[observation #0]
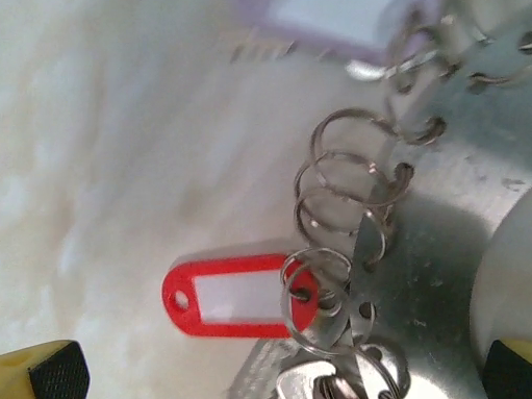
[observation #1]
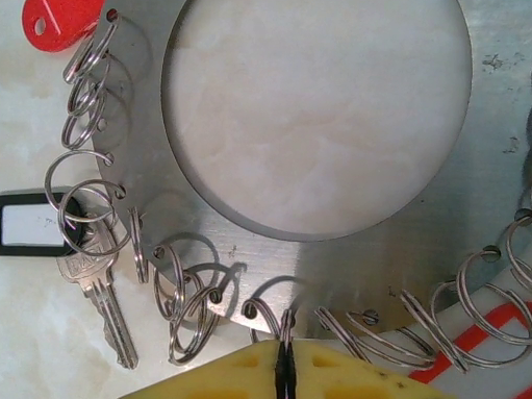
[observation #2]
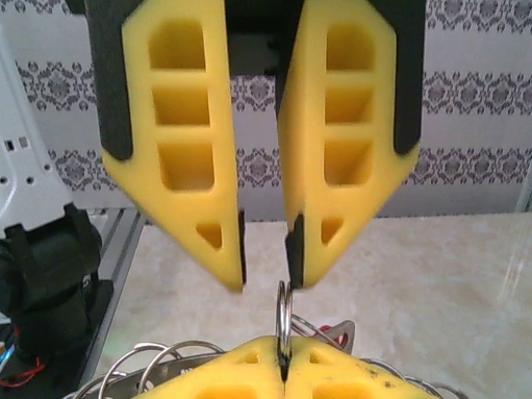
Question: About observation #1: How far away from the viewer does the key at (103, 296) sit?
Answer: About 137 mm.

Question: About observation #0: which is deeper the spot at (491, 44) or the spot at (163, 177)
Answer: The spot at (163, 177).

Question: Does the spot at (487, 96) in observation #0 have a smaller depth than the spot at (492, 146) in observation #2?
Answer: Yes.

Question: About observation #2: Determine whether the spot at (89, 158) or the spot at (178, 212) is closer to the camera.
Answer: The spot at (178, 212).

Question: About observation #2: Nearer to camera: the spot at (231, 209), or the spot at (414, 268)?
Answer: The spot at (231, 209).

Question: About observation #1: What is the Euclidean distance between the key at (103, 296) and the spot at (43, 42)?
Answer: About 88 mm.

